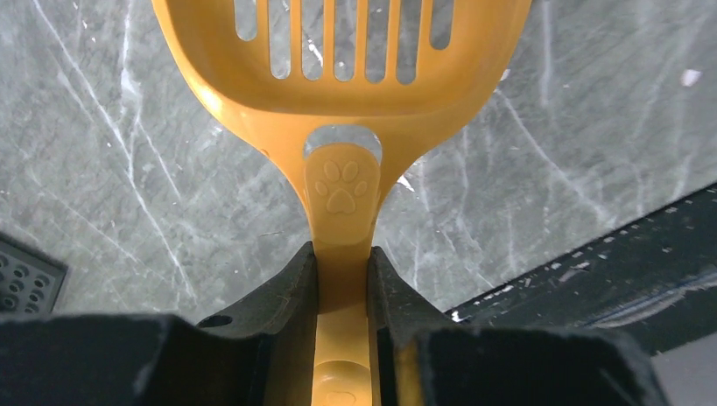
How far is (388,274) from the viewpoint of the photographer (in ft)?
0.357

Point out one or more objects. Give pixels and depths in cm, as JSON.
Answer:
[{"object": "orange scoop", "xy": [342, 100], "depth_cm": 12.9}, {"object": "table", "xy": [124, 170], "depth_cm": 26.8}]

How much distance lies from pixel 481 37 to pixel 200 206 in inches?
8.91

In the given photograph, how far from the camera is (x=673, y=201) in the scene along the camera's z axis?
0.245 metres

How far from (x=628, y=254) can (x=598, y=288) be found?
0.106ft

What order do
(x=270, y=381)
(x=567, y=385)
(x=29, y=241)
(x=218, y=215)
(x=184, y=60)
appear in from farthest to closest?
(x=29, y=241)
(x=218, y=215)
(x=184, y=60)
(x=270, y=381)
(x=567, y=385)

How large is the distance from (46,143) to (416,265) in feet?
0.907

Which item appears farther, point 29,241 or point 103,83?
point 29,241

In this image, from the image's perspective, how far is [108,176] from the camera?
27.1 cm

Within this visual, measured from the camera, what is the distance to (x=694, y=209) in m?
0.245

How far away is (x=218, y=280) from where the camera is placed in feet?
0.983

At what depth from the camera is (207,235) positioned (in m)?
0.284

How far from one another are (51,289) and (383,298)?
327 mm

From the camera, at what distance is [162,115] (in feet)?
0.820

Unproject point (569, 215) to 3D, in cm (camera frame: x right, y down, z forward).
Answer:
(14.4, 0.9, 25.5)

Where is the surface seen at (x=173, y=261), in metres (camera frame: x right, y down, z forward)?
(-0.145, 0.046, 0.296)

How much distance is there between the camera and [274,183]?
26.3 cm

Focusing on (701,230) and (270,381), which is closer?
(270,381)
